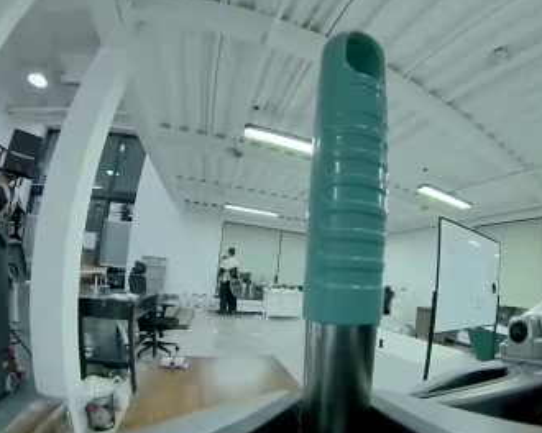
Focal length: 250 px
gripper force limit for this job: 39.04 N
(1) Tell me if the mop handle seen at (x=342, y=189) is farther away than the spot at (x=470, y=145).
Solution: nope
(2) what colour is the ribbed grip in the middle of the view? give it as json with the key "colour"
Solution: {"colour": "teal green"}
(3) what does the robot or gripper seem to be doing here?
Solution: it seems to be holding or reaching for an upright handle with a metal shaft.
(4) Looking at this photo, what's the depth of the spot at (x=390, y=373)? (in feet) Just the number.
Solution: 5.4
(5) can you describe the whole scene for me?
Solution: a ribbed plastic grip on a metal shaft stands upright close to the camera, in a big white room with strip lights on the ceiling. there's a dark desk and an office chair on the left, and a whiteboard on the right. a person is standing further back near some white cabinets.
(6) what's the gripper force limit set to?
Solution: the gripper force limit is 39.04 N.
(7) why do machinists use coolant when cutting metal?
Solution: it carries away heat and reduces friction, so the cutting tool lasts longer and the finish is better.
